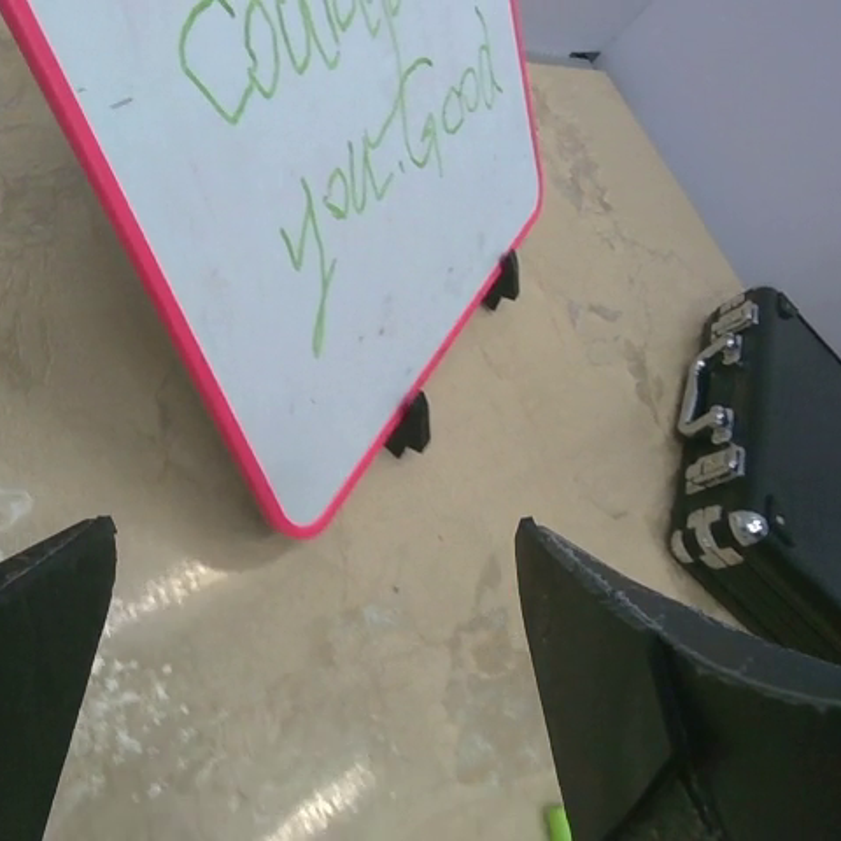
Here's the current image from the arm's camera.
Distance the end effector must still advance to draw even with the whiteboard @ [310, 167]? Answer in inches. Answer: 6.9 inches
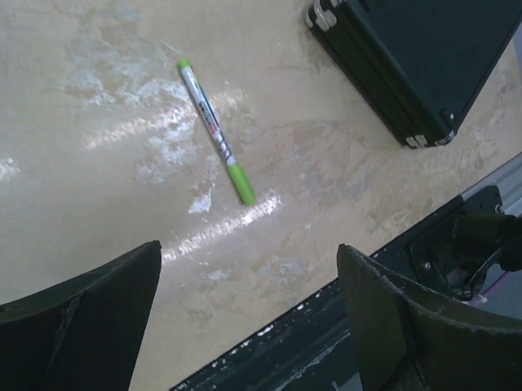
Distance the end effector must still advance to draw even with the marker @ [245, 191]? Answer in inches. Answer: 4.9 inches
